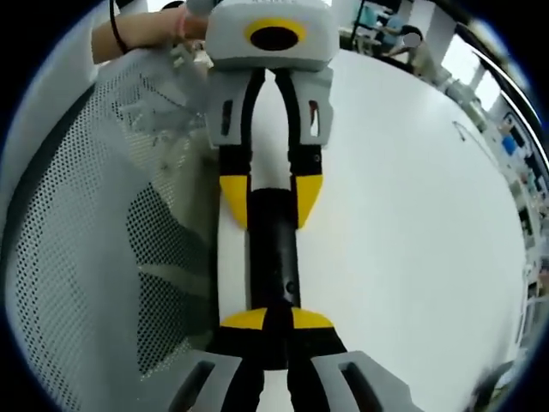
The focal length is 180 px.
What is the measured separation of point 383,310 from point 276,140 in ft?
0.715

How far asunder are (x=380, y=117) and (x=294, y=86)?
0.784 feet

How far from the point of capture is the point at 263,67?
0.295 ft

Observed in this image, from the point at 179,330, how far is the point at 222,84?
204mm

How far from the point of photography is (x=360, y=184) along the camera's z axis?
0.603 feet

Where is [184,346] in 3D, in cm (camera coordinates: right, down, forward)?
(-8.3, 11.5, 12.2)

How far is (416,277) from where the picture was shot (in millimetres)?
145

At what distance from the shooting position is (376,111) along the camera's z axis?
0.248m

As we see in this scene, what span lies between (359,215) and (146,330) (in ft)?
0.741

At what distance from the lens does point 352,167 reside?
19.2cm

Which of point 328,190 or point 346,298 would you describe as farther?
point 328,190

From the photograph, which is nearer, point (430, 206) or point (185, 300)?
point (185, 300)

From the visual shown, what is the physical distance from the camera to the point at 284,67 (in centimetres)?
9.1

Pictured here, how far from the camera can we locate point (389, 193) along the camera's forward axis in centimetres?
18.1

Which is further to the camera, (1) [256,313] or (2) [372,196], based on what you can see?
(2) [372,196]

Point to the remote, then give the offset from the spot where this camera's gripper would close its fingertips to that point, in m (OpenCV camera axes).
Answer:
(274, 253), offset (-0.012, -0.030, 0.008)

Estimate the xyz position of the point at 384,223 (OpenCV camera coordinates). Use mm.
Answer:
(115, 3, 167)

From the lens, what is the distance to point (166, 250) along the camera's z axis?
15.3 centimetres
